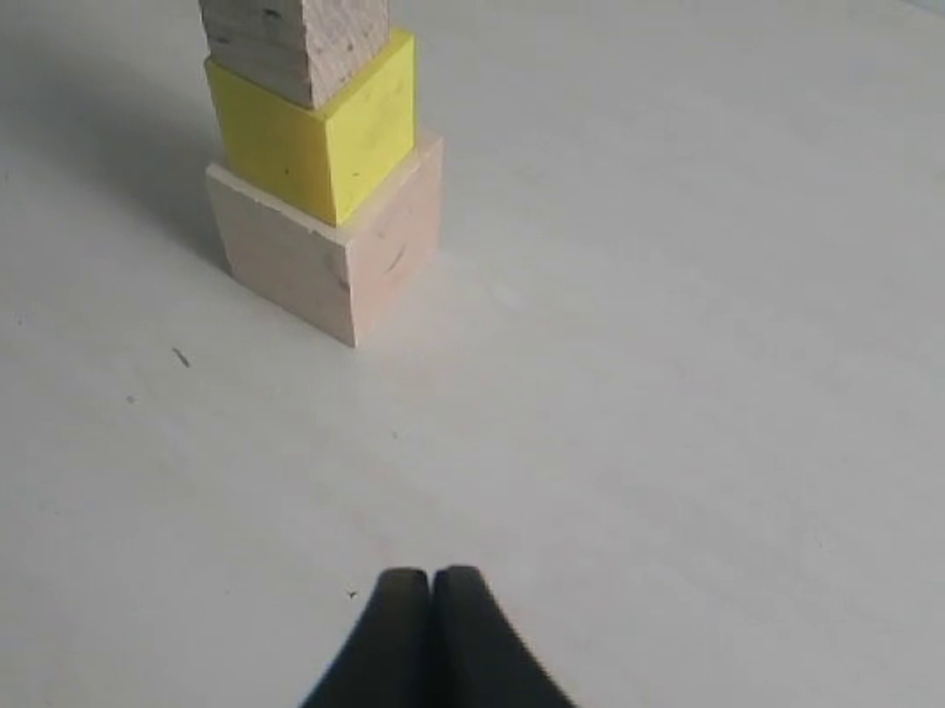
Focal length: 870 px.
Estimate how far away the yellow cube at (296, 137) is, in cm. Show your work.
True size ≈ 8.2 cm
Edge pixels: (227, 149), (414, 119)
Size in the image = sqrt((414 - 227)^2 + (149 - 119)^2) = 189 px
Distance = focal length * true size / size in the image = 870 * 8.2 / 189 = 37.7 cm
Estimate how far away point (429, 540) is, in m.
0.39
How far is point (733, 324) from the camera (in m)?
0.45
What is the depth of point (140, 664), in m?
0.36
